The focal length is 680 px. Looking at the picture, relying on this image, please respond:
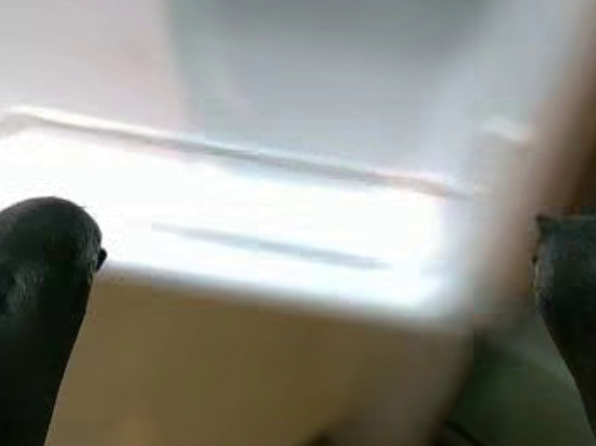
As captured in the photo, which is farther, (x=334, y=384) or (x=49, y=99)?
(x=334, y=384)

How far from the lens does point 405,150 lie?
0.922 feet

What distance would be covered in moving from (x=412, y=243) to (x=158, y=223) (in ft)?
0.323

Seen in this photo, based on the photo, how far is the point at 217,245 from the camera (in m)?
0.266

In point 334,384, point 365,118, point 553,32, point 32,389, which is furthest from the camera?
point 334,384

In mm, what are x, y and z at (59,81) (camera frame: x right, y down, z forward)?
(-102, -60, 282)

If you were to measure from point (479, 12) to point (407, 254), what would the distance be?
0.094 meters

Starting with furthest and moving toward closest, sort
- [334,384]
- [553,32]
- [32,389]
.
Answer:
[334,384] → [553,32] → [32,389]

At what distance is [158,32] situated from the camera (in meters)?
0.271

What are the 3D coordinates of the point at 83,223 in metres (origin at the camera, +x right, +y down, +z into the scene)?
(-0.031, 0.000, 0.095)

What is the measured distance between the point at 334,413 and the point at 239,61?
0.743 metres

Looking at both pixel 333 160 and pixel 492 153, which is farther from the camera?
pixel 333 160

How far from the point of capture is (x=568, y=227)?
0.313 ft

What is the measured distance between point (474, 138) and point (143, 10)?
0.454 ft

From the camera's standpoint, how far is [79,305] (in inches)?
3.88

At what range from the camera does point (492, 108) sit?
237mm

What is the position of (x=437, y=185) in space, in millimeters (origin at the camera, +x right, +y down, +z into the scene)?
(53, -15, 263)

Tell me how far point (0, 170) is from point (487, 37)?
0.651 feet

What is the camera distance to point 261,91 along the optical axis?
28.3 centimetres

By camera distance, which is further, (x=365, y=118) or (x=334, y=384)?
(x=334, y=384)

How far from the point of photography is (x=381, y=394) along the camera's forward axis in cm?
94.1

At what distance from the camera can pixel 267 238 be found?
26.6 cm

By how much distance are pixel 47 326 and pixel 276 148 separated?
21.6cm
